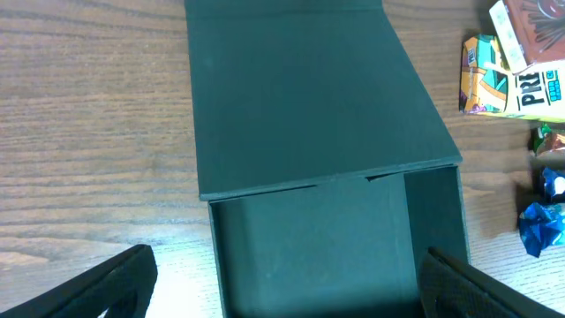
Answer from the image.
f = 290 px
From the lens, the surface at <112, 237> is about 25.2cm away.
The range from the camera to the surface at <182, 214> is 26.3cm.
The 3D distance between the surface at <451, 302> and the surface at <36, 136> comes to 31.3cm.
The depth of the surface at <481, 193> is 31.8cm.
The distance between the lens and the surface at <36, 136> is 24.4cm.
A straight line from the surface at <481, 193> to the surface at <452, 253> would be 11.8cm long.
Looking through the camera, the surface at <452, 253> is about 24.0cm away.
